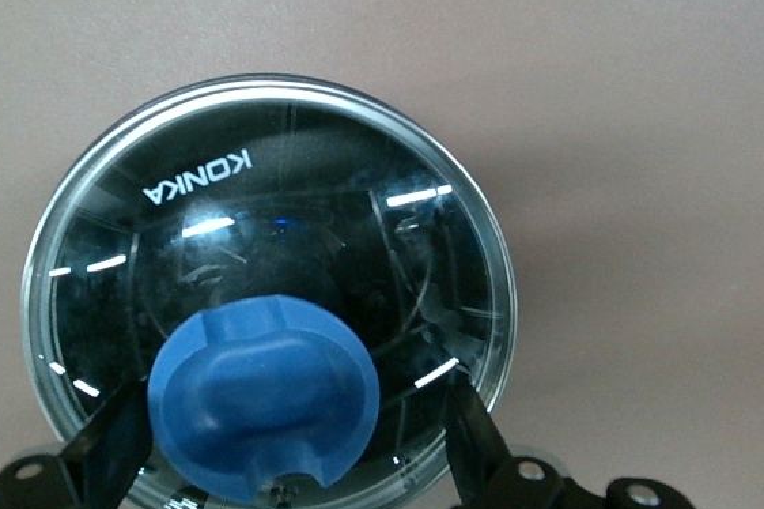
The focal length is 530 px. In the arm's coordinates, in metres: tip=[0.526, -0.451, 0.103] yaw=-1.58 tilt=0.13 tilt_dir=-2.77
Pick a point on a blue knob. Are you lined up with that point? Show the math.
Blue knob: pixel (265, 388)
Where the gripper would land: (300, 395)
Error right in the image: about -0.008 m
Error up in the image: about 0.020 m
Image right, in the arm's axes = (cos(yaw), sin(yaw)) = (cos(-1.58), sin(-1.58)) = (-0.009, -1.000)
Image up, in the arm's axes = (-sin(yaw), cos(yaw)) = (1.000, -0.009)
Move = error right * image right + error up * image up = -0.008 * (-0.009, -1.000) + 0.020 * (1.000, -0.009) = (0.020, 0.008) m
Goal = tip + move = (0.526, -0.451) + (0.020, 0.008) = (0.546, -0.443) m
Length of the move = sqrt(0.020^2 + 0.008^2) = 0.022 m
Lined up (within 0.02 m)? 0.022 >= 0.02, so no
